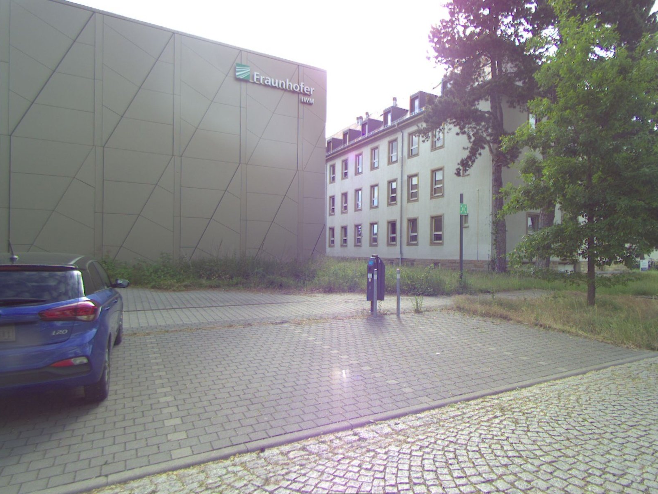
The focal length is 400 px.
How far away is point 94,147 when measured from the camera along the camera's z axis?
16025mm

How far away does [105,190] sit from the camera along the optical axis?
53.1 ft

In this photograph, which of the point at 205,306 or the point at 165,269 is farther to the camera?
the point at 165,269

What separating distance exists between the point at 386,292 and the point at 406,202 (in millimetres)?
20943

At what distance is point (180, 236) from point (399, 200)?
21037 millimetres

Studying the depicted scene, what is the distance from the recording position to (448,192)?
94.7 ft

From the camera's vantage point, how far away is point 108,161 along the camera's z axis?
1626 cm

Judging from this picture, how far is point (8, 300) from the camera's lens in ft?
12.7

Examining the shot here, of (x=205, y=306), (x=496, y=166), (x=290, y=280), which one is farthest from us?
(x=496, y=166)

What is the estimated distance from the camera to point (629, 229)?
29.8 feet

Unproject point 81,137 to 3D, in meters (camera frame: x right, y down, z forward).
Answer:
(-9.21, -3.91, 15.83)

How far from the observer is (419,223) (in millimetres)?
31894

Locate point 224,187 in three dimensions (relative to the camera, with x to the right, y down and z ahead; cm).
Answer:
(-453, -249, 1814)

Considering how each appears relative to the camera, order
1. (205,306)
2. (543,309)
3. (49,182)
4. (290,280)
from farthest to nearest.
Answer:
1. (49,182)
2. (290,280)
3. (205,306)
4. (543,309)

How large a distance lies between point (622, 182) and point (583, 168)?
3.02ft

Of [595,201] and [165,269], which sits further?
[165,269]

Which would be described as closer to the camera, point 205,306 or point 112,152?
point 205,306

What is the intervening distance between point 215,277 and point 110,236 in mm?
5079

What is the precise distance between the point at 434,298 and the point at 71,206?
1355 cm

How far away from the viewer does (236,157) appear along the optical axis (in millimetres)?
18411

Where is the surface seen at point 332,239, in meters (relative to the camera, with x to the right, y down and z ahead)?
(0.49, -0.81, 45.41)

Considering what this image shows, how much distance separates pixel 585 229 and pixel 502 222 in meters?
17.8

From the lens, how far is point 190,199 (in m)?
17.6
